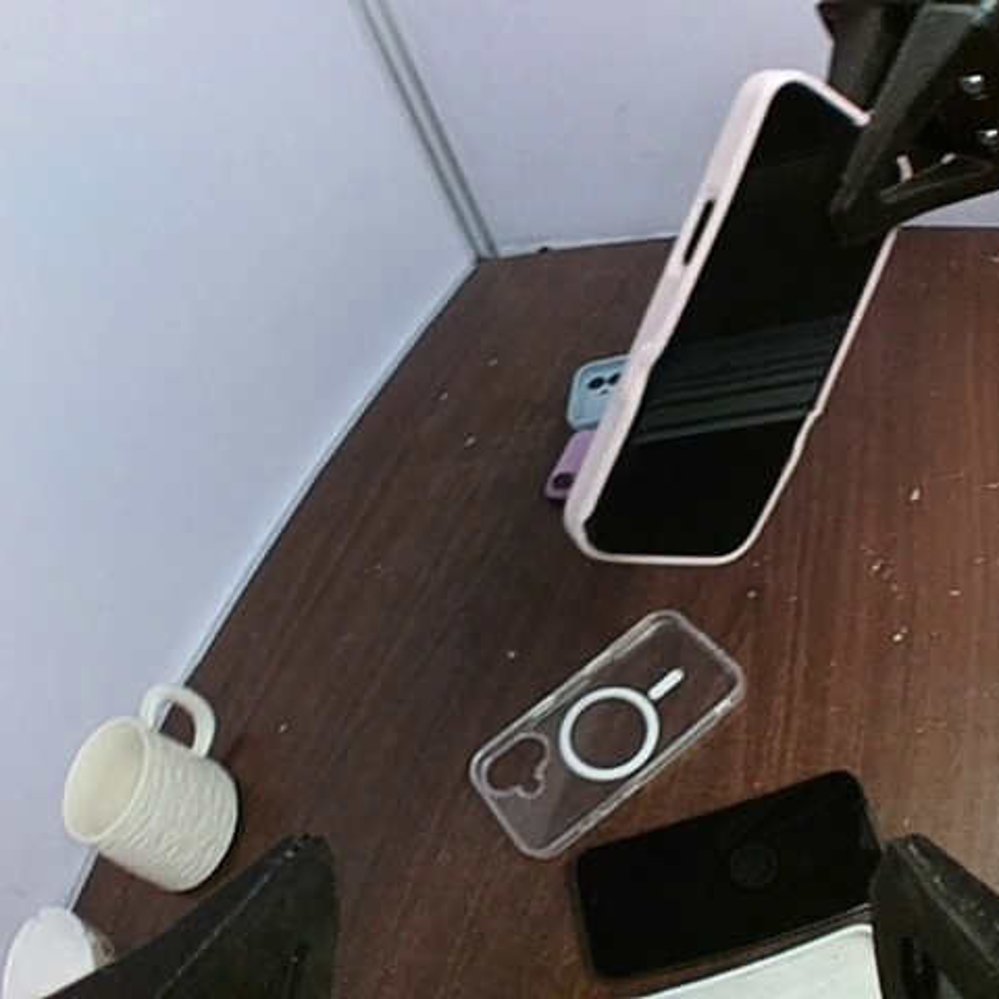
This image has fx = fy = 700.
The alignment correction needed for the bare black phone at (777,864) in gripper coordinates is 8.1 centimetres to the right and 18.1 centimetres down.
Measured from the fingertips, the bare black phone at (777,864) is 24.3 centimetres away.
